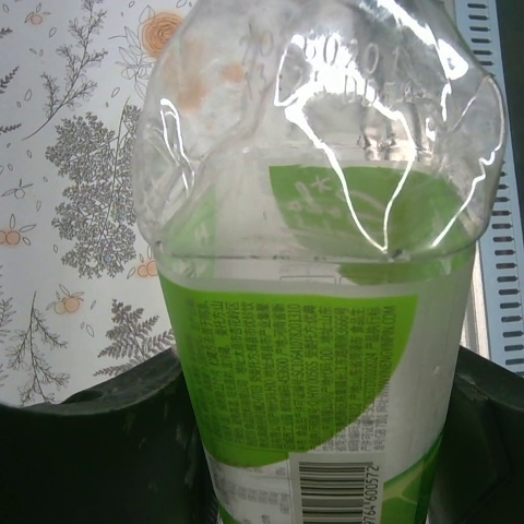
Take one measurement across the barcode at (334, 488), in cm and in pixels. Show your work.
Actual size ≈ 1.5 cm
Opposite edges: (296, 488), (380, 488)
Size in pixels = 380 - 296 = 84 px
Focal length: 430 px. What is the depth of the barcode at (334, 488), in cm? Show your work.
Distance from the camera = focal length * actual size / size in pixels = 430 * 1.5 / 84 = 7.7 cm
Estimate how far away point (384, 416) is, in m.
0.069
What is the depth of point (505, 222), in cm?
35.6
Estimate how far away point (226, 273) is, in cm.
6.2
